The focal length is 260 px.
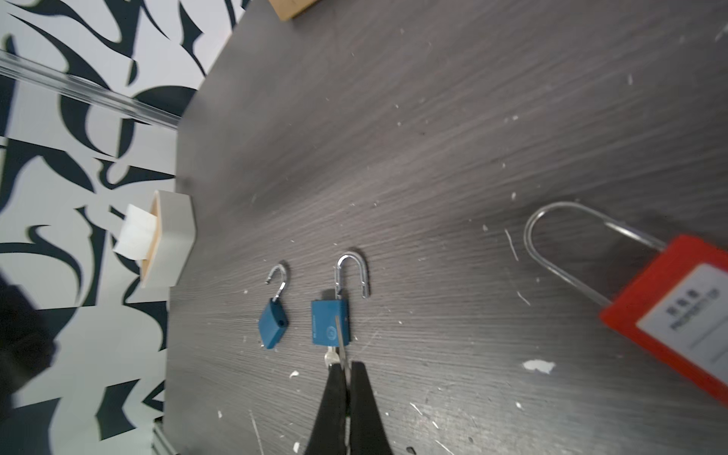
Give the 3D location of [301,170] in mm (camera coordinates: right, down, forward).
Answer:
(-51, -62, 281)

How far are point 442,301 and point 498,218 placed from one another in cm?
5.7

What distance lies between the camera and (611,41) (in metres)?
0.119

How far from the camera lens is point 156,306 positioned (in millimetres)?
657

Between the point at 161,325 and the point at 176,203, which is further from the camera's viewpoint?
the point at 161,325

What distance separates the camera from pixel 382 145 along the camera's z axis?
206 mm

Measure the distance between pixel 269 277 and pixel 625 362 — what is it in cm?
27.9

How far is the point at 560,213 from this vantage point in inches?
4.93

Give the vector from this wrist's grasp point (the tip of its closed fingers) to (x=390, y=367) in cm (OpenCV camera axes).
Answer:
(3.2, 4.1, 8.8)

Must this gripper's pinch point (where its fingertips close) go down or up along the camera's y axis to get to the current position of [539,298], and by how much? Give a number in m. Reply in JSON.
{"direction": "up", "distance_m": 0.018}

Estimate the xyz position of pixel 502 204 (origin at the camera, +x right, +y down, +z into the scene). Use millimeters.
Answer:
(87, -14, 143)

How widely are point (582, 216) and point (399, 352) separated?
12.8 cm

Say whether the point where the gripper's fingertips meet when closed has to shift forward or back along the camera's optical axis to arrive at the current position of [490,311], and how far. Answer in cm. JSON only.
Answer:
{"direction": "forward", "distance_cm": 4.8}

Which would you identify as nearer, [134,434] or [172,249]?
[172,249]

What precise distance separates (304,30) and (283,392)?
0.385 meters

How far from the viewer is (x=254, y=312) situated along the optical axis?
0.324 m

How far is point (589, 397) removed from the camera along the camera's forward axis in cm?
11.3

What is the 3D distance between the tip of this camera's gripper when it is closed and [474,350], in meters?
0.091

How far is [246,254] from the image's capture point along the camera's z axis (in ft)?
1.164

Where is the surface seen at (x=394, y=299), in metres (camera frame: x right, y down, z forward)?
(0.033, 0.047, 0.185)

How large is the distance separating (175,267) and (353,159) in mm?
506

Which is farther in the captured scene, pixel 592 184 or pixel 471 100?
pixel 471 100

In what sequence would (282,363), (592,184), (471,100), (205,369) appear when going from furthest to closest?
1. (205,369)
2. (282,363)
3. (471,100)
4. (592,184)

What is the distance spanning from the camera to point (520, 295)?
0.133 meters

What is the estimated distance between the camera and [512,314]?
135 mm

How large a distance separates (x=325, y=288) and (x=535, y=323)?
6.29 inches

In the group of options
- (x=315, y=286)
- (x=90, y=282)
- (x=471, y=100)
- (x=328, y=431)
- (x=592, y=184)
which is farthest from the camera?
(x=90, y=282)
